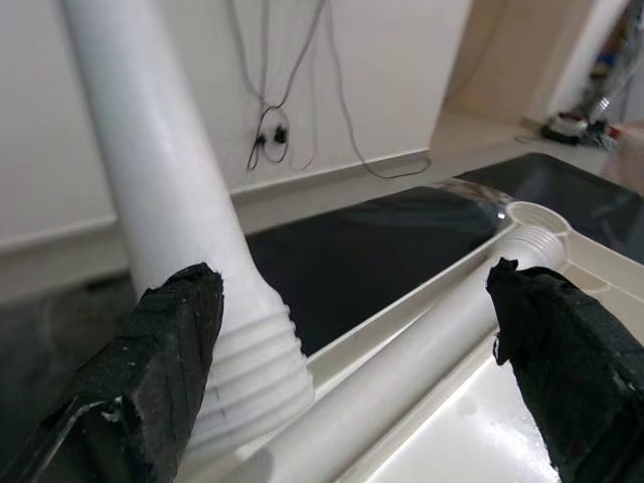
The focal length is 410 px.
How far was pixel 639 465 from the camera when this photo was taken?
6.0cm

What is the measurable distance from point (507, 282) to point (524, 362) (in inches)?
0.73

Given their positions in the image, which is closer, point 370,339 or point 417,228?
point 370,339

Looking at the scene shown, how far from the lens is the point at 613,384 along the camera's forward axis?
63mm

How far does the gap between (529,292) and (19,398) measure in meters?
0.251

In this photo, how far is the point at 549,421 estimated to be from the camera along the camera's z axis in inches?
3.03

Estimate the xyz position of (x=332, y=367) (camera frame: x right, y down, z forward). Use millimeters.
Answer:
(6, 71, 217)

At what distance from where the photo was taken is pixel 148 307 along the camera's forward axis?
0.260 ft

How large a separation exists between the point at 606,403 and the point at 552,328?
16mm

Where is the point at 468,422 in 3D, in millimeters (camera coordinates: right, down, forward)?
(81, 103, 223)

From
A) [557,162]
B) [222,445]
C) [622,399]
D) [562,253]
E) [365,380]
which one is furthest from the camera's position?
[557,162]

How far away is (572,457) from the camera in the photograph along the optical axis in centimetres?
7.1

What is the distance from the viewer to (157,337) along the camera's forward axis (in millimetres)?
69

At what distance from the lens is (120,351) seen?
66 millimetres

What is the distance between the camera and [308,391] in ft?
0.481

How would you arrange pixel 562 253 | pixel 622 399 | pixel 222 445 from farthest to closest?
pixel 562 253 → pixel 222 445 → pixel 622 399

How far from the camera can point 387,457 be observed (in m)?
0.200

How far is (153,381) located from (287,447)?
0.129 m

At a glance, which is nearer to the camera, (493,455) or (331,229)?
(493,455)

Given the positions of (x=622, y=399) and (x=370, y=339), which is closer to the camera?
(x=622, y=399)

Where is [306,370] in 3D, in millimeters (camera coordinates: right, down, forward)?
(-6, 51, 152)

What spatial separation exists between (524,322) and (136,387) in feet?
0.250

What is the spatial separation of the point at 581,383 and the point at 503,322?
0.088 ft
